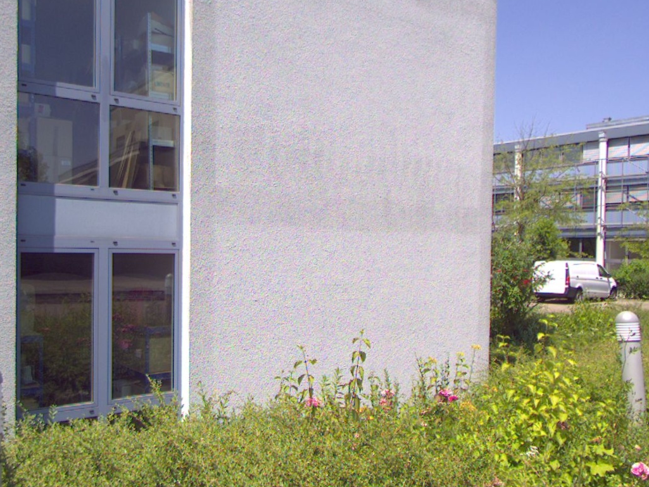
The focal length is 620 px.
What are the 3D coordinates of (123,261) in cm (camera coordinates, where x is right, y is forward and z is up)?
(-278, 833, -23)

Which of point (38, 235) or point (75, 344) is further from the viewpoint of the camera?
point (75, 344)

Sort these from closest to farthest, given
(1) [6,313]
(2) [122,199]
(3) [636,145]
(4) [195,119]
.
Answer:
(1) [6,313], (2) [122,199], (4) [195,119], (3) [636,145]

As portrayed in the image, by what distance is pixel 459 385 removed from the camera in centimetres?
1033

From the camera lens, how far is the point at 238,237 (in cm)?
739

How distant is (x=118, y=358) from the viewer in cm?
892

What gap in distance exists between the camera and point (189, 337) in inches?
273

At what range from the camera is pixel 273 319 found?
7759 millimetres

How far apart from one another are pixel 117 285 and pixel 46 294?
7.06ft

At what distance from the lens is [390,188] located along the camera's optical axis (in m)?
9.15

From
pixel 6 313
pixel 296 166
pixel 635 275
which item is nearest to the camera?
pixel 6 313

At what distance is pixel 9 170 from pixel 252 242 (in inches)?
115

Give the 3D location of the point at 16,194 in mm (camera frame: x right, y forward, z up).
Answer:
(-3008, 5806, 462)

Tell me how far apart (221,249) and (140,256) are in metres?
1.38

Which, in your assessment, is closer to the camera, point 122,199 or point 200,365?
point 122,199

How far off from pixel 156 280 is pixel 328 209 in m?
2.44

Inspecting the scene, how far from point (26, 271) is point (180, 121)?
7584 mm

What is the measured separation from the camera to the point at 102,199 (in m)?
6.43

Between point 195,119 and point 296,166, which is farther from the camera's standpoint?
point 296,166

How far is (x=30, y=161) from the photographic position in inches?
248

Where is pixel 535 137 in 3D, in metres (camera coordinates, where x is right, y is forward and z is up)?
(13.56, 42.81, 6.65)

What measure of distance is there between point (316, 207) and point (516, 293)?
953cm

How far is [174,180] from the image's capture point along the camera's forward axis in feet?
23.0
